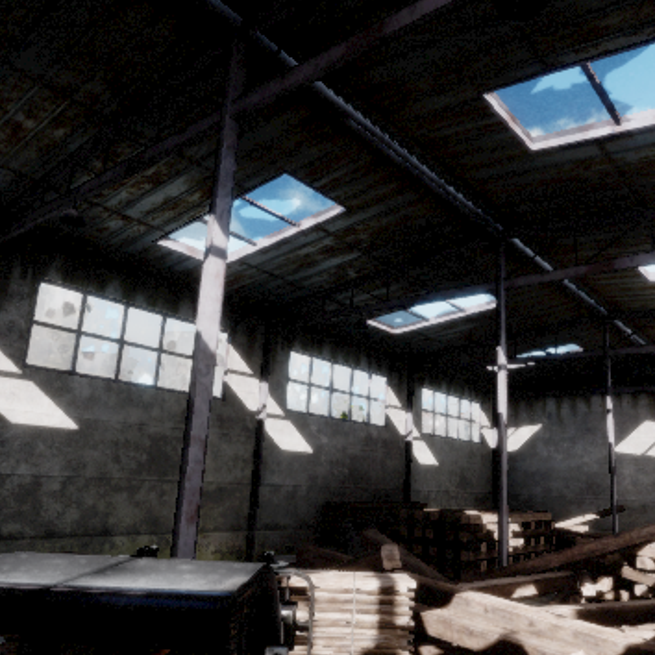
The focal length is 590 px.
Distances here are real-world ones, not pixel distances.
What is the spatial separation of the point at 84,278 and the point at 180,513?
381 inches

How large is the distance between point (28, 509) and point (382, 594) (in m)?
11.6

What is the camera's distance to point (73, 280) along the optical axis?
14.4m

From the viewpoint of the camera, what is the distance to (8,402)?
13028 mm

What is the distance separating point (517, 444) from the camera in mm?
28726

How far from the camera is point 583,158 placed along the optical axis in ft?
33.8

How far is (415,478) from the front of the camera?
23999 mm

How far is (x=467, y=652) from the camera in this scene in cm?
636

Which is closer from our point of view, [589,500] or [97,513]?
[97,513]

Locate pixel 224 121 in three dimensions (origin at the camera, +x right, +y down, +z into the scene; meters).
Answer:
(-1.29, -2.63, 7.77)

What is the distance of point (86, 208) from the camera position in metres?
13.0

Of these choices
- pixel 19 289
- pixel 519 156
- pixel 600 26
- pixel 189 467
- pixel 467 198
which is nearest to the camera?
pixel 189 467

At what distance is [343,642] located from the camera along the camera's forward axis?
12.6 ft

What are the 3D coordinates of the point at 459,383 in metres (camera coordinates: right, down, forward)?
(6.35, 2.71, 27.68)

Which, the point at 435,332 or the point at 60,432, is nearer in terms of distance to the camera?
the point at 60,432

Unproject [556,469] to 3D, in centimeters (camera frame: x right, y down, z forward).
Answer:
(1086, 671, 2718)

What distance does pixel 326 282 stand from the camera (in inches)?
667

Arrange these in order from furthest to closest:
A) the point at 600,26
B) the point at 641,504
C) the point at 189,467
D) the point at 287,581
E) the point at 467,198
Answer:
the point at 641,504 > the point at 467,198 > the point at 600,26 > the point at 189,467 > the point at 287,581

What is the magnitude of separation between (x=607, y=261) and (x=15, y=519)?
44.5 feet

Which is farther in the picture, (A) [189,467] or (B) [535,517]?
(B) [535,517]

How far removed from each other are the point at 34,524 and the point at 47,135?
8095mm

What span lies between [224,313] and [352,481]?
7.87m

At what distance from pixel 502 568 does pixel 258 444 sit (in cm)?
995
